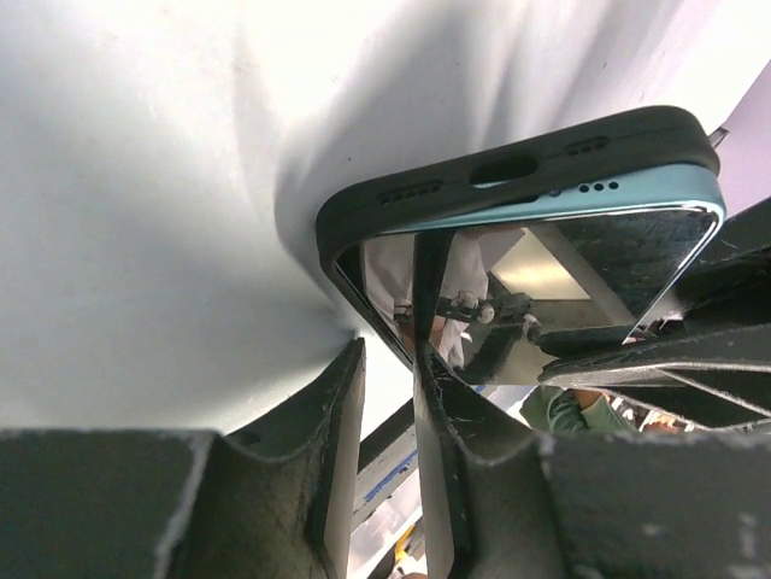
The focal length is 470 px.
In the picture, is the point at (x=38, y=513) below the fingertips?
yes
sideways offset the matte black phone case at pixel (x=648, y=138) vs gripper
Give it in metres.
right: 0.048
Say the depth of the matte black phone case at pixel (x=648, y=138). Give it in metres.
0.082
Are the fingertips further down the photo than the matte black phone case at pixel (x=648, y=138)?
yes
